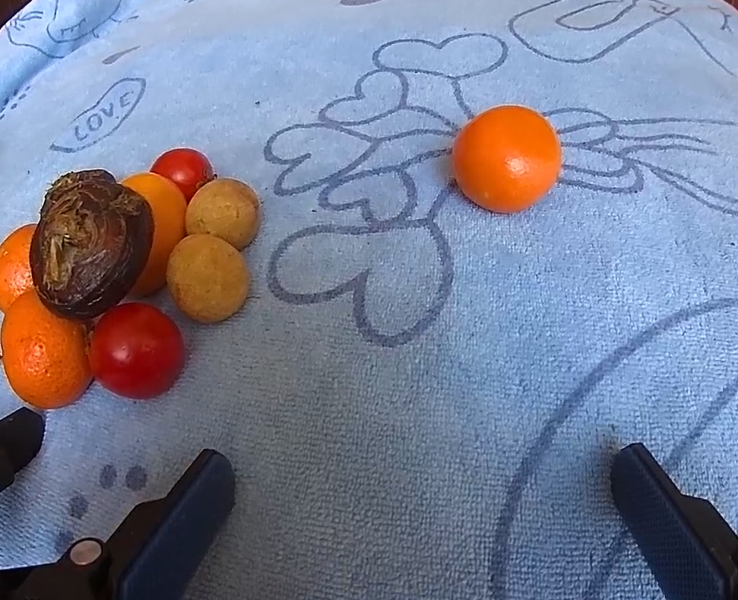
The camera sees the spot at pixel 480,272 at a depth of 6 inches.
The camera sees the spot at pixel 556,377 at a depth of 5 inches.
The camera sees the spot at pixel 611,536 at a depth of 4 inches.
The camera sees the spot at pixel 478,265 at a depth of 6 inches.
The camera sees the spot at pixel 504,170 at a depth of 6 inches.
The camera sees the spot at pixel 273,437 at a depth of 5 inches.
